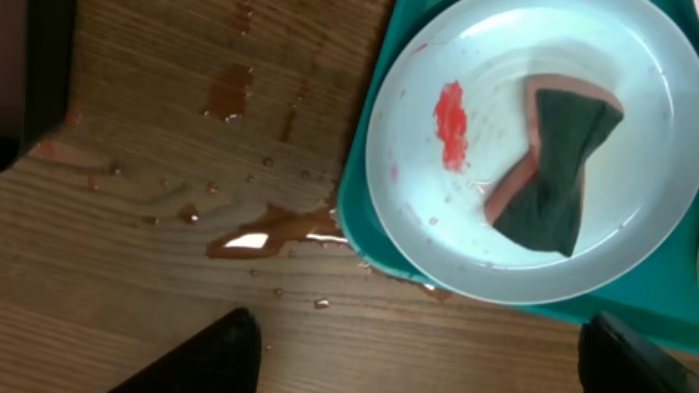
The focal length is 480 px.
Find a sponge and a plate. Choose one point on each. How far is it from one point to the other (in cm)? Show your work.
Sponge: pixel (573, 110), depth ≈ 24.2 cm
Plate: pixel (543, 24), depth ≈ 25.0 cm
Difference across the image ≈ 4.7 cm
Depth difference = 25.0 − 24.2 = 0.8 cm
Total distance = √(difference across the image² + depth difference²) = √(4.7² + 0.8²) = 4.8 cm
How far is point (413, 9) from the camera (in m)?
0.244
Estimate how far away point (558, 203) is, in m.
0.254
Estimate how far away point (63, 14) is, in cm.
22.9
